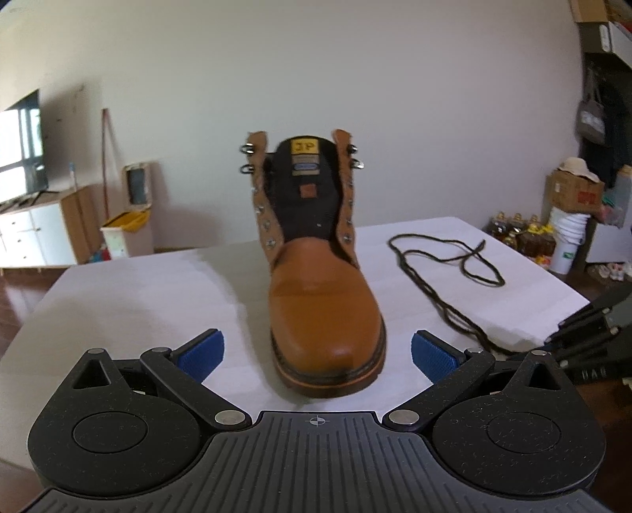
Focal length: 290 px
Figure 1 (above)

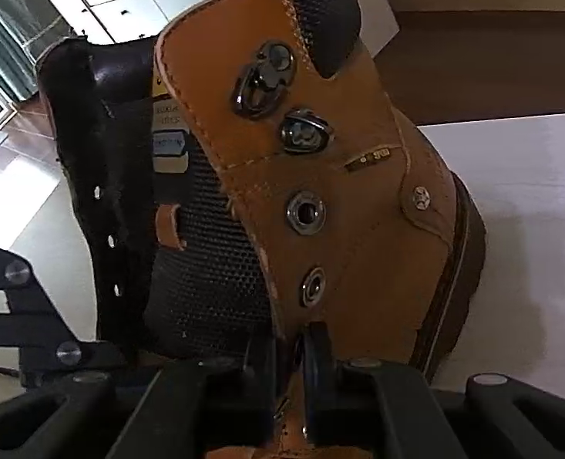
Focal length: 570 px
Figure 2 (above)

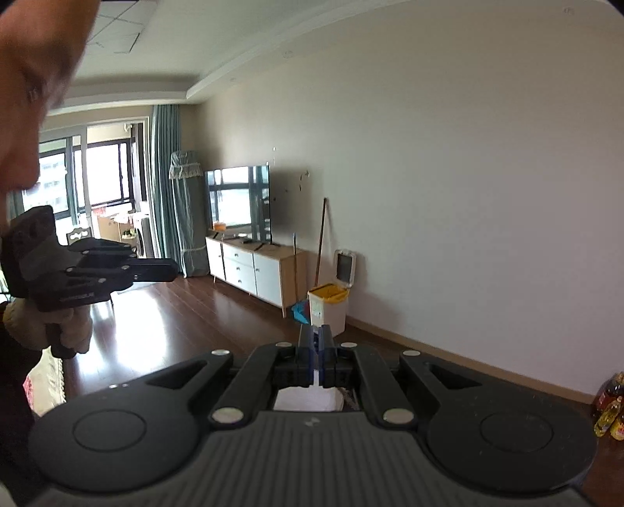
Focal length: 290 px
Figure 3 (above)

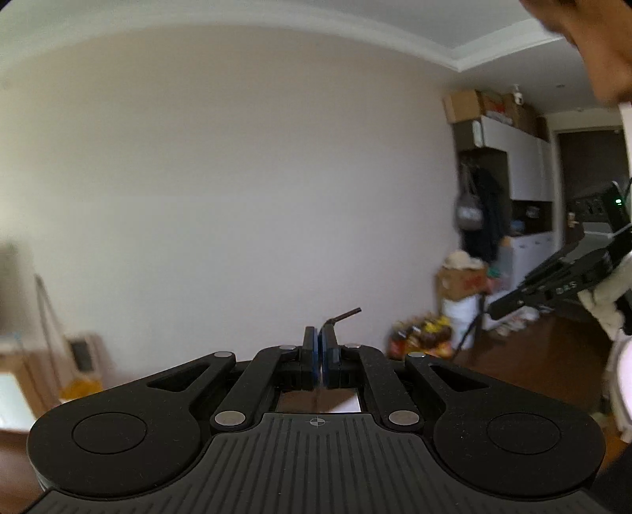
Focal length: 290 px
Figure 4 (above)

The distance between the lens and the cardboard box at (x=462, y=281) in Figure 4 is 2.01 metres.
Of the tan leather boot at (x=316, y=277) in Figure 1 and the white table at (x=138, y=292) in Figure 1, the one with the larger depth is the white table.
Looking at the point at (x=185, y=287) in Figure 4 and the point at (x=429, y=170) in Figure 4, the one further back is the point at (x=429, y=170) in Figure 4.
